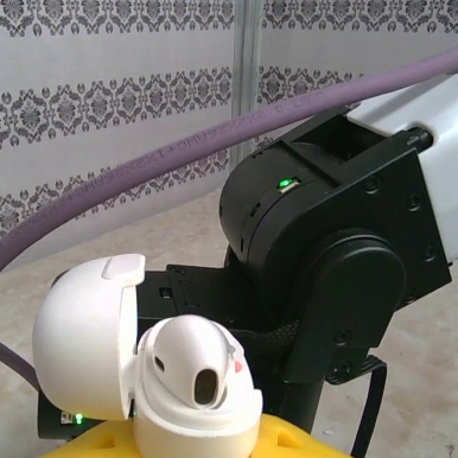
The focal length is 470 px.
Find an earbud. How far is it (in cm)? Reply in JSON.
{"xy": [190, 360], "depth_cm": 7.0}
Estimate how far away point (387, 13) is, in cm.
71.7
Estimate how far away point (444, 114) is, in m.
0.150
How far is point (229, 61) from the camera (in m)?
0.896
